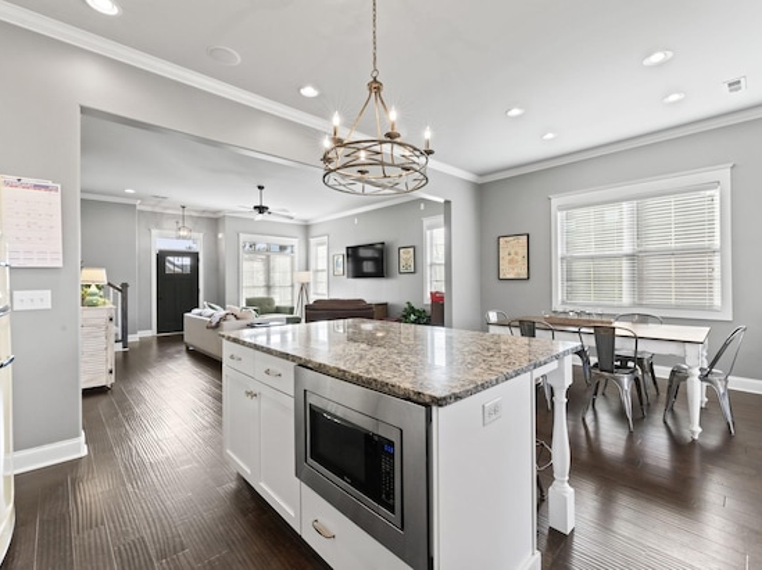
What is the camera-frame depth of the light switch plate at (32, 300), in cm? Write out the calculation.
Edge pixels: (12, 300), (51, 299)
Real size across the line of sight ≈ 25.9 cm
Apparent size = √((51 − 12)² + (300 − 299)²) = 39 px
Focal length ≈ 370 px
Distance from the camera = focal length × real size ÷ apparent size = 370 × 25.9 ÷ 39 = 245.7 cm
